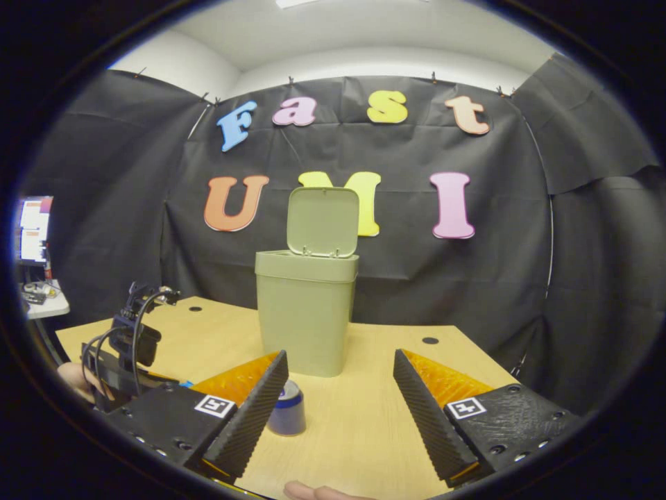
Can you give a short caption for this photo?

A two-jawed gripper reaches over a wooden table in front of a black curtain decorated with colourful letters.

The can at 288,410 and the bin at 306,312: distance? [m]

around 0.223 meters

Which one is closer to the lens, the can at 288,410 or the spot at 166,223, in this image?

the can at 288,410

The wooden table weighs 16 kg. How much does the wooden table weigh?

The wooden table weighs 16 kg.

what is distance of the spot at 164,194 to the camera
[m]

around 0.865 meters

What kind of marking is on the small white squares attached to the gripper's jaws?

Black-and-white square tag patterns

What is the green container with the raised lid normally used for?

Holding rubbish

